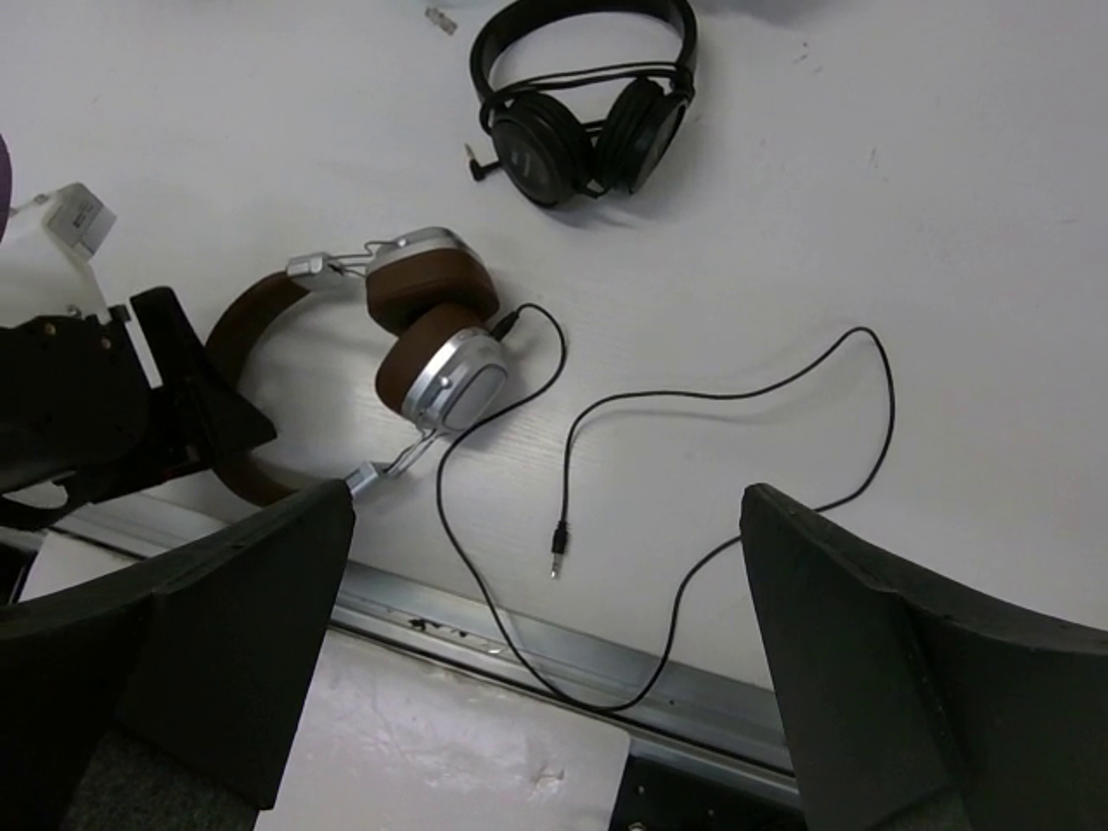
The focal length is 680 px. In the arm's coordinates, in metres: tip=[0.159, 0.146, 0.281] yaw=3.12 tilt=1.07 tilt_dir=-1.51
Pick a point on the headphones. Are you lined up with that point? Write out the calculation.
Headphones: at (547, 154)
Spot straight below the gripper: (631, 526)
Gap right in the picture ≈ -0.042 m
Gap up in the picture ≈ 0.215 m
Picture right, in the arm's axes = (cos(yaw), sin(yaw)) = (cos(3.12), sin(3.12)) = (-1.000, 0.022)
Picture up, in the arm's axes = (-sin(yaw), cos(yaw)) = (-0.022, -1.000)
Move = gap right * picture right + gap up * picture up = -0.042 * (-1.000, 0.022) + 0.215 * (-0.022, -1.000) = (0.037, -0.216) m
Target = tip + move = (0.159, 0.146) + (0.037, -0.216) = (0.196, -0.070) m
Length of the move = sqrt(0.037^2 + (-0.216)^2) = 0.219 m
Lined up (within 0.02 m)? 0.219 >= 0.02, so no
